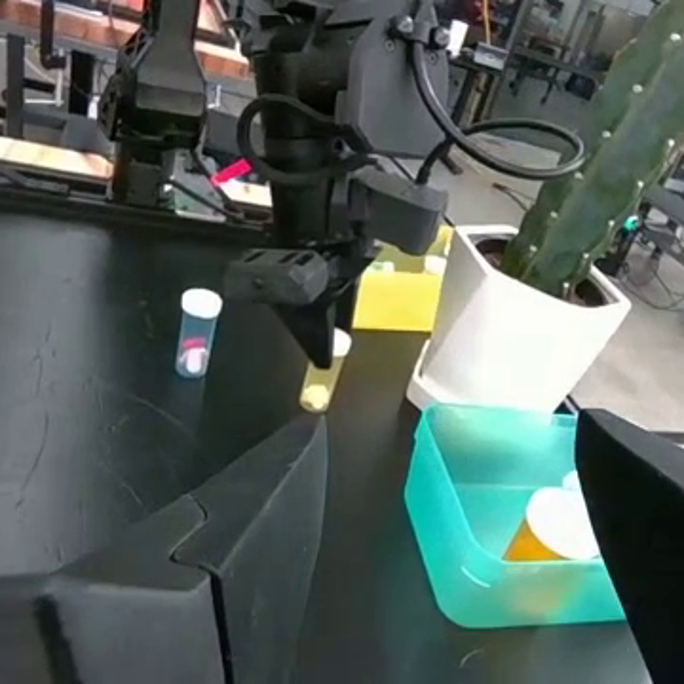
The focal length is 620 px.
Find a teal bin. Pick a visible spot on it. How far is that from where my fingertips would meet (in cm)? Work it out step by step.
Where the fingertips would meet: pixel (466, 443), depth ≈ 10.9 cm
Teal bin: pixel (493, 453), depth ≈ 42.9 cm
Ahead = object depth − fingertip depth = 42.9 − 10.9 = 32.0 cm
Right of the fingertips ≈ 5.0 cm
Down from the fingertips ≈ 6.1 cm
Straight-line distance = √(ahead² + right² + down²) = √(32.0² + 5.0² + 6.1²) = 33.0 cm
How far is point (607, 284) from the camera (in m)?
0.467
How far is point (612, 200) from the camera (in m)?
0.408
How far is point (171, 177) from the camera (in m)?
0.620
